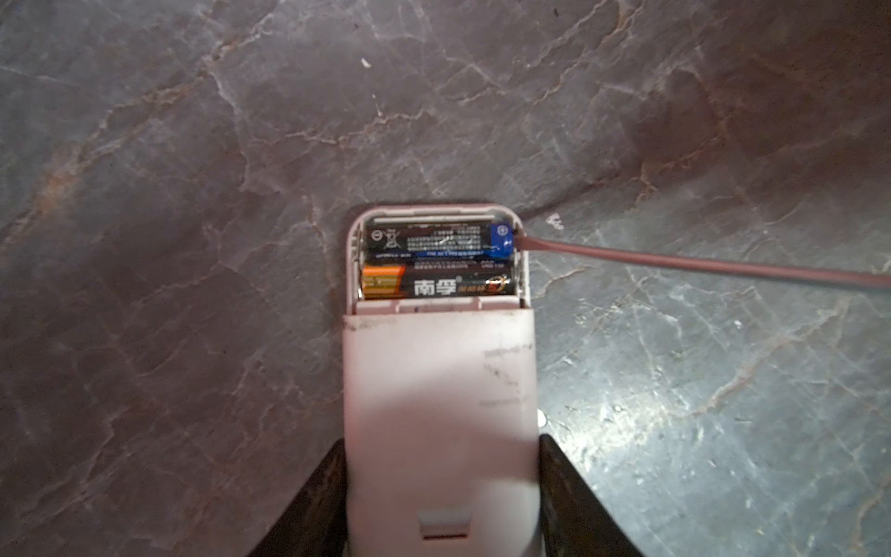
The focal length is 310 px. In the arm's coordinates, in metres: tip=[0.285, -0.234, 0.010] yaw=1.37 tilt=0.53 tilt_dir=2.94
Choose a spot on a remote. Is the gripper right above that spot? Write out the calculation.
Remote: pixel (439, 395)
Spot straight below the gripper: (439, 457)
Gap right in the image: about 0.000 m
Gap up in the image: about 0.020 m
Image right, in the arm's axes = (cos(yaw), sin(yaw)) = (cos(1.37), sin(1.37)) = (0.199, 0.980)
Image up, in the arm's axes = (-sin(yaw), cos(yaw)) = (-0.980, 0.199)
Move = gap right * image right + gap up * image up = 0.000 * (0.199, 0.980) + 0.020 * (-0.980, 0.199) = (-0.020, 0.004) m
Goal = tip + move = (0.285, -0.234) + (-0.020, 0.004) = (0.265, -0.230) m
Length of the move = sqrt((-0.020)^2 + 0.004^2) = 0.02040 m
Lined up (within 0.02 m)? 0.02040 >= 0.02, so no
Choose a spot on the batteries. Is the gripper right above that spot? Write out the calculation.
Batteries: pixel (434, 262)
Spot straight below the gripper: (439, 457)
Gap right in the image: about -0.001 m
Gap up in the image: about 0.054 m
Image right, in the arm's axes = (cos(yaw), sin(yaw)) = (cos(1.37), sin(1.37)) = (0.199, 0.980)
Image up, in the arm's axes = (-sin(yaw), cos(yaw)) = (-0.980, 0.199)
Move = gap right * image right + gap up * image up = -0.001 * (0.199, 0.980) + 0.054 * (-0.980, 0.199) = (-0.053, 0.010) m
Goal = tip + move = (0.285, -0.234) + (-0.053, 0.010) = (0.232, -0.224) m
Length of the move = sqrt((-0.053)^2 + 0.010^2) = 0.054 m
Lined up (within 0.02 m)? 0.054 >= 0.02, so no
